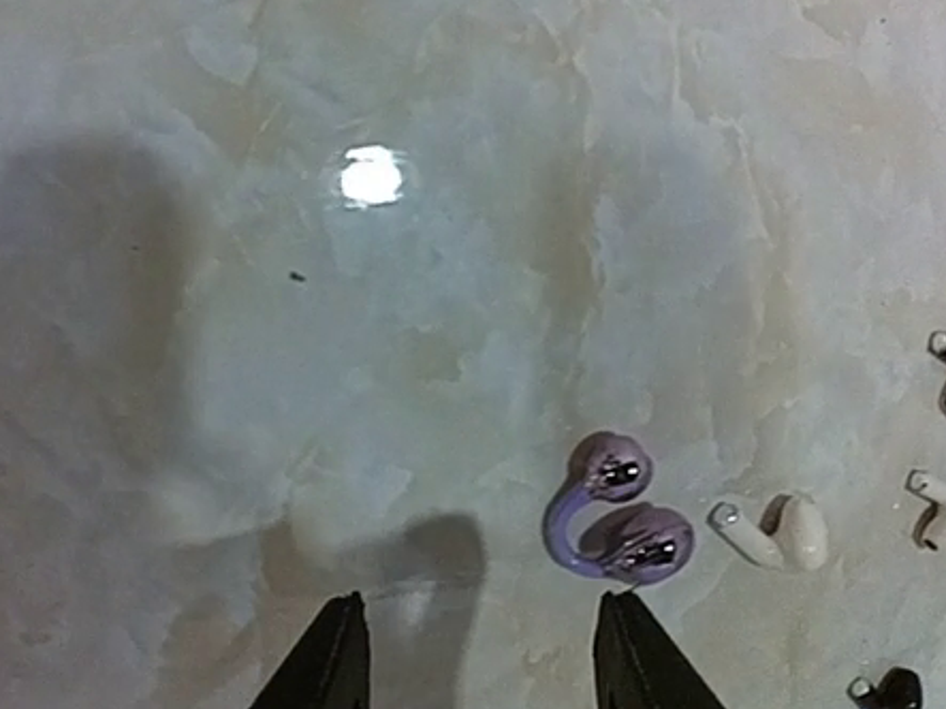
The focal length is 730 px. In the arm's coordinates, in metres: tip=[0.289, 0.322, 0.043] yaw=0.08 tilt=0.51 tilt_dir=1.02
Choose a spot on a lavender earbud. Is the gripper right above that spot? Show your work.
Lavender earbud: at (637, 545)
Spot straight below the gripper: (419, 536)
Offset right in the picture ≈ 0.044 m
Offset up in the picture ≈ -0.008 m
Picture right, in the arm's axes = (cos(yaw), sin(yaw)) = (cos(0.08), sin(0.08)) = (0.997, 0.080)
Picture up, in the arm's axes = (-sin(yaw), cos(yaw)) = (-0.080, 0.997)
Move = offset right × picture right + offset up × picture up = 0.044 × (0.997, 0.080) + (-0.008) × (-0.080, 0.997) = (0.045, -0.004) m
New position = tip + move = (0.289, 0.322) + (0.045, -0.004) = (0.334, 0.318) m
Distance to move = √(0.045² + (-0.004)²) = 0.045 m
Lined up (within 0.02 m)? 0.045 ≥ 0.02, so no
